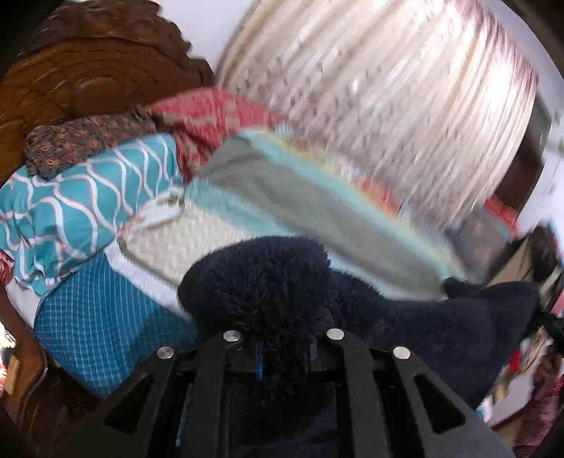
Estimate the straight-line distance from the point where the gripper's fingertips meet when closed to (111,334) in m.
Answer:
0.311

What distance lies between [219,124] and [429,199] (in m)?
1.504

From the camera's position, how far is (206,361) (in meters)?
0.066

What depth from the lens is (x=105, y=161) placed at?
0.331m

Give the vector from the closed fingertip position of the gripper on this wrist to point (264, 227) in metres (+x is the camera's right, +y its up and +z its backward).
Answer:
(-0.056, 0.067, -0.530)

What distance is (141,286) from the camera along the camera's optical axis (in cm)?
33.3

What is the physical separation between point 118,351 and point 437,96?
183.1 centimetres

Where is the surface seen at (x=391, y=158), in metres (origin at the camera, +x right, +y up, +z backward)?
(0.734, 0.540, -1.260)

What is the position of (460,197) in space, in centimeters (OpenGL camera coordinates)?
(139.5, 31.9, -124.6)

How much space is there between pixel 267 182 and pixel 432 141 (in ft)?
4.071

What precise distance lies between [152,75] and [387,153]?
1.404 meters

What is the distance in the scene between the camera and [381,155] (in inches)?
49.63

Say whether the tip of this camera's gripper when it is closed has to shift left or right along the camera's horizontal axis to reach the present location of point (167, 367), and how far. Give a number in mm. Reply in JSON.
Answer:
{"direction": "left", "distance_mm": 41}

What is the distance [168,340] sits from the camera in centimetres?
29.0

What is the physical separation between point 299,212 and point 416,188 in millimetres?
1142

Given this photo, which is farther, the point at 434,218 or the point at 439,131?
the point at 434,218

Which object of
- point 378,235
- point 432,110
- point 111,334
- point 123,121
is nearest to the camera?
point 111,334

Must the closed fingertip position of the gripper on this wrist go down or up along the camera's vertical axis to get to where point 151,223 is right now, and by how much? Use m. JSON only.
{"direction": "up", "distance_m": 0.071}

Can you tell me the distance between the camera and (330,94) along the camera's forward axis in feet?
3.557

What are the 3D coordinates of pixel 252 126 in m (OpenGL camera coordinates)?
(-0.113, 0.418, -0.729)

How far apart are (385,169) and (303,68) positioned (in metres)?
0.857

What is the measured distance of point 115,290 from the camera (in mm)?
292

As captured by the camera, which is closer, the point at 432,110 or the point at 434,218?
the point at 432,110

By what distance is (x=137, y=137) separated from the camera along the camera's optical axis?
18.55 inches

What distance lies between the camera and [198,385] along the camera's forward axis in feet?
0.176

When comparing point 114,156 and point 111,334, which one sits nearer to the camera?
point 111,334

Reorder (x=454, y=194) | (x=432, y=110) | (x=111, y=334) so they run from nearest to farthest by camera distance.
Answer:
(x=111, y=334)
(x=432, y=110)
(x=454, y=194)
